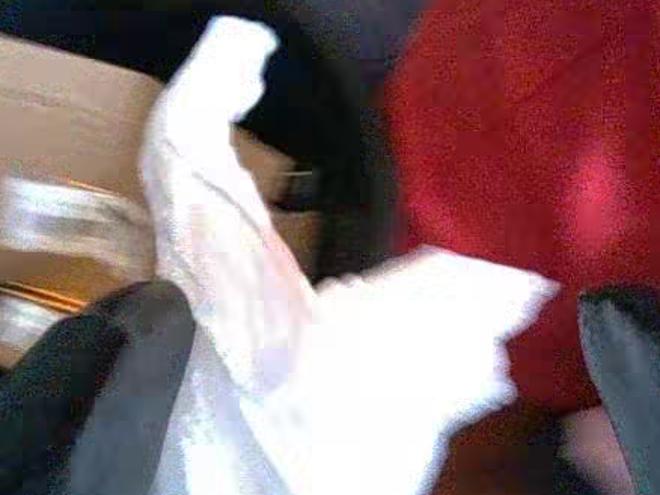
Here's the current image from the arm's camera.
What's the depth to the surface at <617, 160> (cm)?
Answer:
~22.0 centimeters
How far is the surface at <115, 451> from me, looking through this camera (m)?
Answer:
~0.071 meters
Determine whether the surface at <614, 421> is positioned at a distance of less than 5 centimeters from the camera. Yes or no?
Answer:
no
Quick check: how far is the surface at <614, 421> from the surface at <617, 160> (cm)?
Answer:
~15.2 centimeters
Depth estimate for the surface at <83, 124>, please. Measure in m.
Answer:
~0.378 meters
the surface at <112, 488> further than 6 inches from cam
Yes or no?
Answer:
no
